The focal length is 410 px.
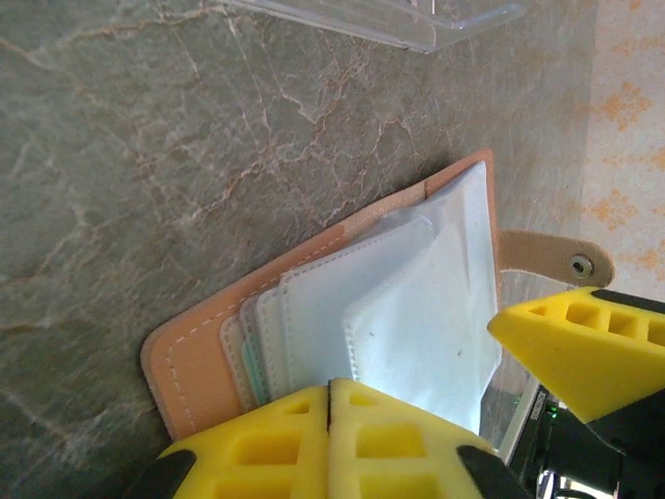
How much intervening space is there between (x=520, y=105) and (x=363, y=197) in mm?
179

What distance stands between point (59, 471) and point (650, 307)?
0.583 ft

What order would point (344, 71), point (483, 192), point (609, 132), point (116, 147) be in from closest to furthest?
point (116, 147), point (344, 71), point (483, 192), point (609, 132)

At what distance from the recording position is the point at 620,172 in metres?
0.559

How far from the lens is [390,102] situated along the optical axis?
12.4 centimetres

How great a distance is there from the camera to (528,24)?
0.787 ft

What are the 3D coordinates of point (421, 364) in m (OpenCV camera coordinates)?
(0.031, 0.037, 0.133)

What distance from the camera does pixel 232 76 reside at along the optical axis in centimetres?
7.7

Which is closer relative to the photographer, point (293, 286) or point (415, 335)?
point (293, 286)

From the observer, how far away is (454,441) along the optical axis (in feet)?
0.210

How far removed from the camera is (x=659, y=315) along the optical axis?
14.1cm

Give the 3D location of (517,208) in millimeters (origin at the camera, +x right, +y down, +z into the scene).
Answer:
(125, -28, 266)

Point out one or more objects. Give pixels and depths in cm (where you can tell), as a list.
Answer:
- card holder [197,359]: 7.5 cm
- clear plastic stand [416,22]

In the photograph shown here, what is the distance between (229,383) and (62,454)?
29 millimetres

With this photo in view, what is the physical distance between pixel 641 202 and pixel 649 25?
220mm

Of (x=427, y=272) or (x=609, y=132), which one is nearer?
(x=427, y=272)

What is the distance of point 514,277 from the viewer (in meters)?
0.277

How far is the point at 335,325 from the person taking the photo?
0.321 feet
